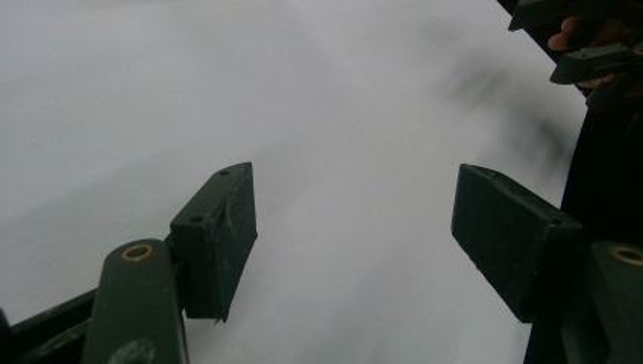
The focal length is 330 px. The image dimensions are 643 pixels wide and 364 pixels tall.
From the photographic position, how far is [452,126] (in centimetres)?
27.8

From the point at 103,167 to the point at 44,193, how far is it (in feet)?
0.070

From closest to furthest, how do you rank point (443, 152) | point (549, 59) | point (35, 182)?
point (35, 182) → point (443, 152) → point (549, 59)

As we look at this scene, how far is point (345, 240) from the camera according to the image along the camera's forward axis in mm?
177

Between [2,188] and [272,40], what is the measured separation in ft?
0.528

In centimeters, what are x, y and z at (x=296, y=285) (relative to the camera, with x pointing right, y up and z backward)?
(-1.2, -4.8, -15.3)

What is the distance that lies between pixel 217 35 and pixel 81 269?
0.475 feet

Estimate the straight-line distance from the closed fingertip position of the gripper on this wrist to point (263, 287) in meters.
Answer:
0.066

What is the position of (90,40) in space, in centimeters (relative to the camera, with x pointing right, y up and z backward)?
(-11.1, 6.8, -15.7)

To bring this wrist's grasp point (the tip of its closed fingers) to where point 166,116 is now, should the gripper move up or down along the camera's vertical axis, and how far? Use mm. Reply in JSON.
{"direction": "up", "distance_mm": 34}

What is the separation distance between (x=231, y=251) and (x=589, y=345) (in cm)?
7.7

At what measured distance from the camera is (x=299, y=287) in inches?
6.03

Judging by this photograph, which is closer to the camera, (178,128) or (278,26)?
(178,128)

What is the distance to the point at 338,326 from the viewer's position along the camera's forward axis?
0.154m

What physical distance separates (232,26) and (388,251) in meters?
0.167

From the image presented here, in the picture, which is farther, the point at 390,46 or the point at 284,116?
the point at 390,46

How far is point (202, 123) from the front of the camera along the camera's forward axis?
16.6 centimetres

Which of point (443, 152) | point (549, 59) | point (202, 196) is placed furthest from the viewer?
point (549, 59)

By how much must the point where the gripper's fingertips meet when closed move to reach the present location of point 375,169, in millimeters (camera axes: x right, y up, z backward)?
(24, 10, -100)

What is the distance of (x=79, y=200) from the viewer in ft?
0.413

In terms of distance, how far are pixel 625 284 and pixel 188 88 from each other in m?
0.180

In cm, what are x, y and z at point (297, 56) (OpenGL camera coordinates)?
(-1.6, 8.5, -22.2)

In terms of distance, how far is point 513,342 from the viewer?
0.674ft

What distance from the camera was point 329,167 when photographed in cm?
19.4

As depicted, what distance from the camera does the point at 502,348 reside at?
199 millimetres

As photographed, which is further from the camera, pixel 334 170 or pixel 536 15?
pixel 536 15

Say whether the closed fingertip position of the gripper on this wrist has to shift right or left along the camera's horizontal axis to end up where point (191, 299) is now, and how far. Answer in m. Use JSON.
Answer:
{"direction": "left", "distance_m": 0.039}
